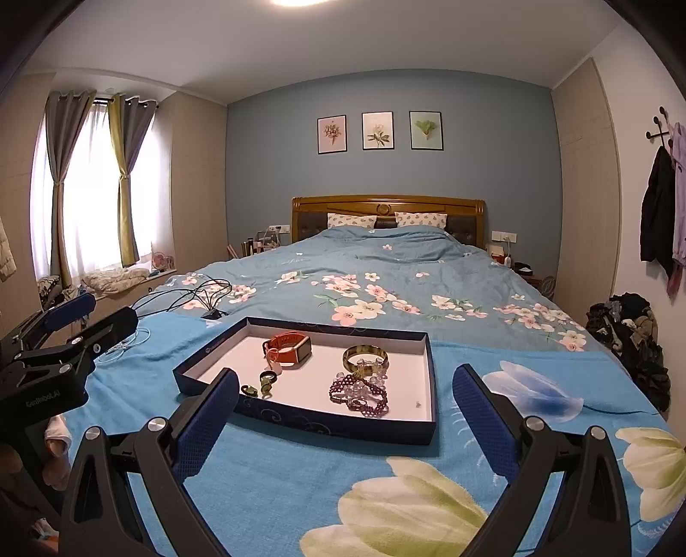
Prompt: How far is the spot at x=414, y=321 from me, looking through this camera? Give it in metres. Answer in JSON.
Response: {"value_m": 0.63}

Prompt: does the spot at x=233, y=90 sit further than 1 meter away from the lens
Answer in JSON.
Response: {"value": true}

Prompt: which one closer to camera, the spot at x=254, y=91 or the spot at x=361, y=462? Answer in JSON.
Response: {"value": "spot at x=361, y=462"}

Prompt: Taking the spot at x=374, y=283 as the reference, how far behind it is the spot at x=492, y=239 in depth? Give it in metres. Answer in JSON.
Response: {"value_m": 1.12}

Prompt: Judge whether the spot at x=196, y=250 lies more than 1 meter away from the camera. Answer in JSON.
Response: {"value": true}

Prompt: what's the real distance the spot at x=254, y=91 to the spot at x=492, y=239
Give it in metres. Answer in JSON.
Response: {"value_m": 2.97}

